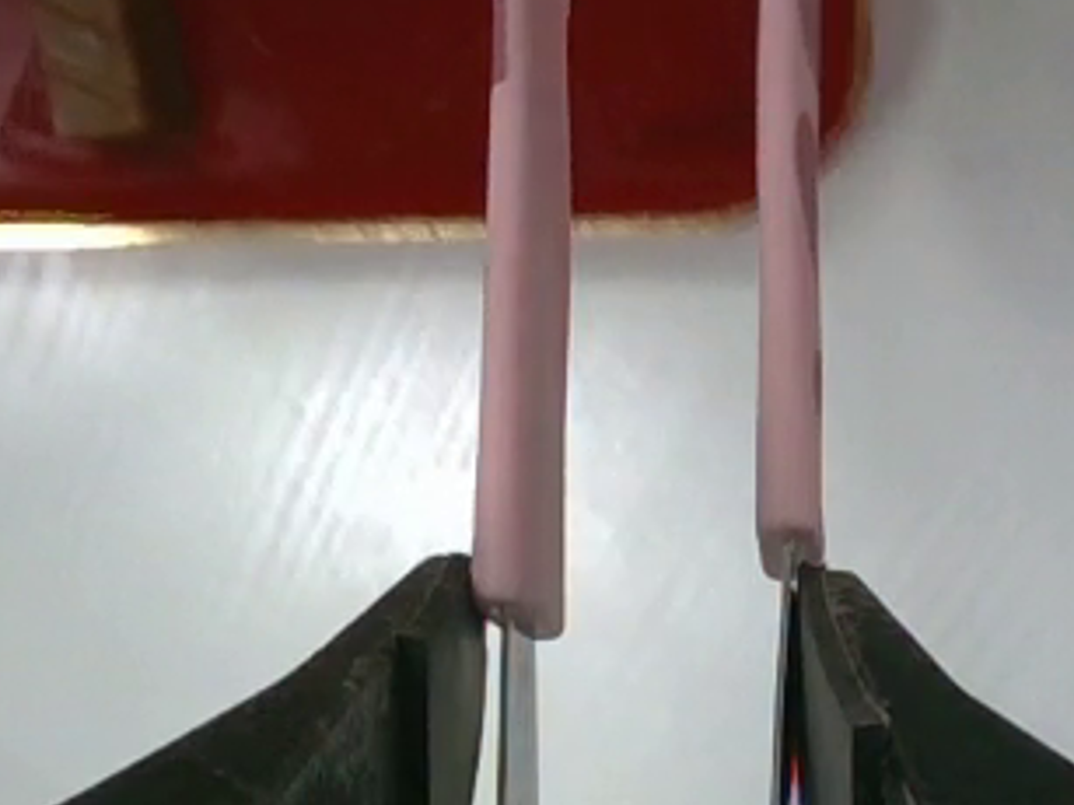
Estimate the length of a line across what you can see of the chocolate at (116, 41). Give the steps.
Real size ≈ 2.4 cm
Opposite edges: (40, 58), (176, 28)
Size in the image = √((176 − 40)² + (58 − 28)²) = 139 px
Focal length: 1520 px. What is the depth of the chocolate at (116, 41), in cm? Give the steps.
Distance = focal length × real size ÷ size in the image = 1520 × 2.4 ÷ 139 = 26.2 cm
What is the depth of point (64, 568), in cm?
31.3
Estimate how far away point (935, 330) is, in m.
0.27
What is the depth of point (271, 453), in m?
0.30
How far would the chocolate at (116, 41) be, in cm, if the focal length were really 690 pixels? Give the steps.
Distance = focal length × real size ÷ size in the image = 690 × 2.4 ÷ 139 = 11.9 cm
